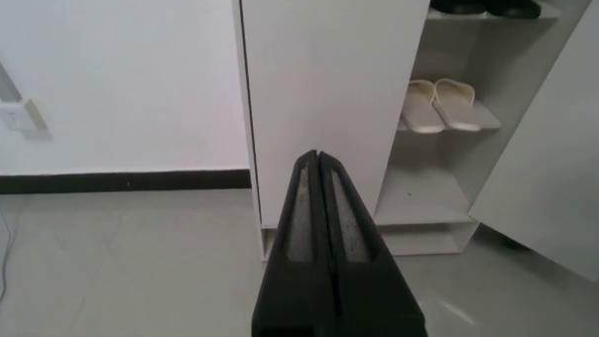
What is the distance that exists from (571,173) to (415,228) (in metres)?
0.408

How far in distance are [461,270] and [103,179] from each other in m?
1.097

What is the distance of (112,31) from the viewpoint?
743 mm

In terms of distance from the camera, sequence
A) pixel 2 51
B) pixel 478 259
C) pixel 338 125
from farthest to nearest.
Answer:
pixel 478 259 > pixel 2 51 > pixel 338 125

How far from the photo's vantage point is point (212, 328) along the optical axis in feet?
2.499

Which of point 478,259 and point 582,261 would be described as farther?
point 478,259

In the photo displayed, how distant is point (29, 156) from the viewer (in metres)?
0.946

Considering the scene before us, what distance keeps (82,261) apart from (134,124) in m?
0.404

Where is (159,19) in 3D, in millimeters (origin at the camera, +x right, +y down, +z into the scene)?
(-318, -337, 733)

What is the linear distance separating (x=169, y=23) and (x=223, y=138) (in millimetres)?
330

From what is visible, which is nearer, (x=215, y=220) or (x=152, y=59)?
(x=152, y=59)

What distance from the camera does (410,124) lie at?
0.689m

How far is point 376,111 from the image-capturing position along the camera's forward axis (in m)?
0.581

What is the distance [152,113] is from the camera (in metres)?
0.884

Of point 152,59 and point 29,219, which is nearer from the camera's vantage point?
point 152,59

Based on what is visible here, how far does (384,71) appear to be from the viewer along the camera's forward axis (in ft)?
1.745

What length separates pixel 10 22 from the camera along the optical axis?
71.9 cm

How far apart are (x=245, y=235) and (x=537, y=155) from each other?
2.389ft

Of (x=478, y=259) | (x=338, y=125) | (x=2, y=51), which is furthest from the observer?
(x=478, y=259)

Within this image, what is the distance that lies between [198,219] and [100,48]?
0.517 m

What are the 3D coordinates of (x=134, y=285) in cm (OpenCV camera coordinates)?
(-43.0, 30.6, 82.6)

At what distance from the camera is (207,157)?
99.0cm

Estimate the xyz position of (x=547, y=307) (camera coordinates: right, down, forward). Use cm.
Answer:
(63.7, 35.9, 83.9)
